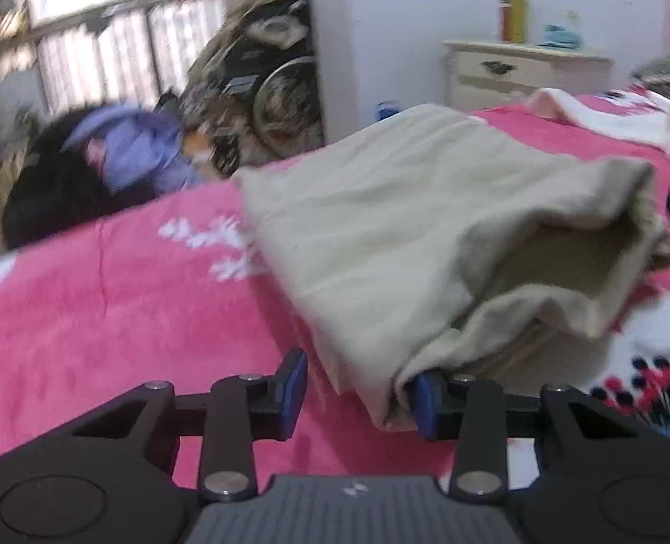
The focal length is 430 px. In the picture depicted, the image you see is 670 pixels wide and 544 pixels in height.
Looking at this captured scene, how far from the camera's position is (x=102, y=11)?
208.4 centimetres

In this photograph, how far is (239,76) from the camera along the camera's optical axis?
1703mm

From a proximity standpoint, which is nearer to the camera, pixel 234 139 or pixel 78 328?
pixel 78 328

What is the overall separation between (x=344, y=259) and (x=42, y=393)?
0.202 m

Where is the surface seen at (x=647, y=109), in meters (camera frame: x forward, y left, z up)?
(0.708, -0.687, 0.355)

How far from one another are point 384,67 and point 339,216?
1459 millimetres

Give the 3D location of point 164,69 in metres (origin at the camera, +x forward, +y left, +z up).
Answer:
(2.494, 1.159, 1.352)

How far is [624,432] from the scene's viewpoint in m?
0.067

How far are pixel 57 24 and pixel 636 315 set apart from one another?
3091 mm

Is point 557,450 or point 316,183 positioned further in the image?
point 316,183

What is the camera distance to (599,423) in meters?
0.073

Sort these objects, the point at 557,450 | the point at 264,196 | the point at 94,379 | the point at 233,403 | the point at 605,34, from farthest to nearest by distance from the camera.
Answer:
the point at 605,34 > the point at 264,196 > the point at 94,379 > the point at 233,403 > the point at 557,450

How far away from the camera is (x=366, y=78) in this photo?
149.3 centimetres

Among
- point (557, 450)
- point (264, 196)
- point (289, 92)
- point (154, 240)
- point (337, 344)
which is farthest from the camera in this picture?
point (289, 92)

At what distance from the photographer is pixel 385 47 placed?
4.781ft

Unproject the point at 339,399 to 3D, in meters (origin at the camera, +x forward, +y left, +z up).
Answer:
(0.201, -0.002, -0.061)

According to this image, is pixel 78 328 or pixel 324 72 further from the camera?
pixel 324 72

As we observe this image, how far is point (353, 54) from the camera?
1428 millimetres

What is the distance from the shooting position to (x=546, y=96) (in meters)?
0.614

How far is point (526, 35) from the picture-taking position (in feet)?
4.714

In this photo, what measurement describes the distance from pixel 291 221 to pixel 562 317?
0.159 metres

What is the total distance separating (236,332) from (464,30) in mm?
1737

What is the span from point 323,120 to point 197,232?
1.544 m
